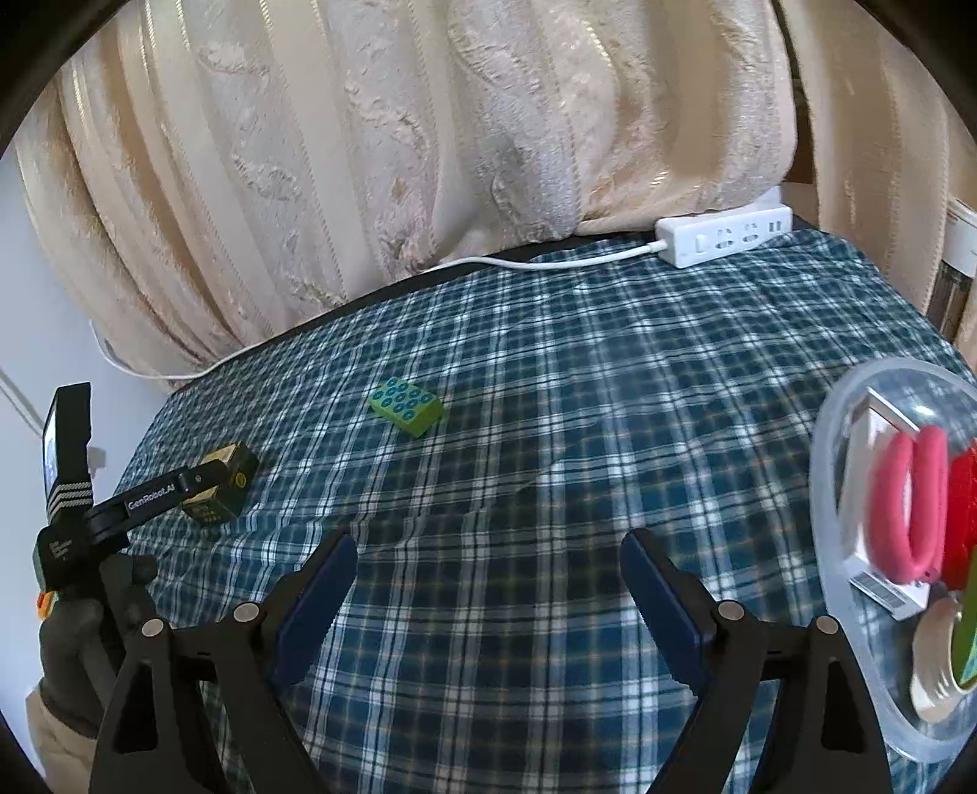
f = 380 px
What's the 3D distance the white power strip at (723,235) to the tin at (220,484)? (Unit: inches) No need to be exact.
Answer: Approximately 18 inches.
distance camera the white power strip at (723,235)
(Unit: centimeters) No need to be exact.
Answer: 26 centimeters, roughly.
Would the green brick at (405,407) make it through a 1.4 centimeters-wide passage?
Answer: no
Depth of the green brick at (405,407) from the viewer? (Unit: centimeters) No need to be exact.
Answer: I'd estimate 24 centimeters.
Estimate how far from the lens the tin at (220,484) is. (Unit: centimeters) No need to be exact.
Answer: Somewhere near 23 centimeters.
